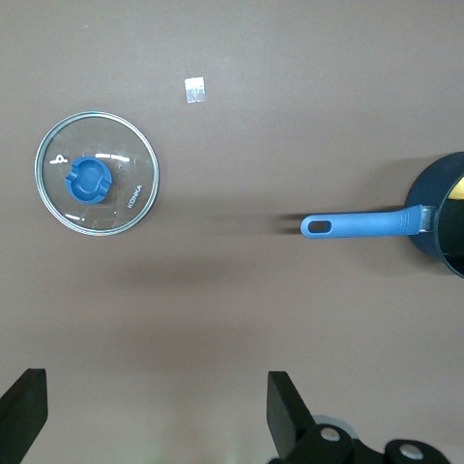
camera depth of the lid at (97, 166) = 47.9 cm
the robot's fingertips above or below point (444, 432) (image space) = above
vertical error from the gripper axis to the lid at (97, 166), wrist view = up: 12.3 cm
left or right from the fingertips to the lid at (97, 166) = left
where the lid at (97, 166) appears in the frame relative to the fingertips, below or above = above
